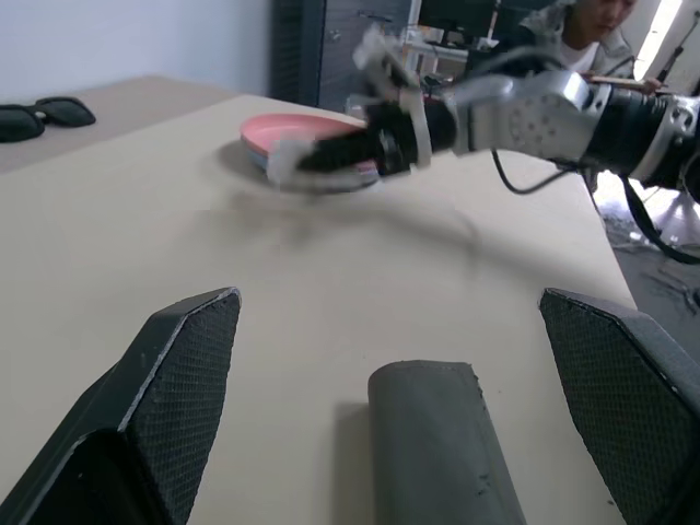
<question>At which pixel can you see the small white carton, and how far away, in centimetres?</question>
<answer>I don't see a small white carton.</answer>
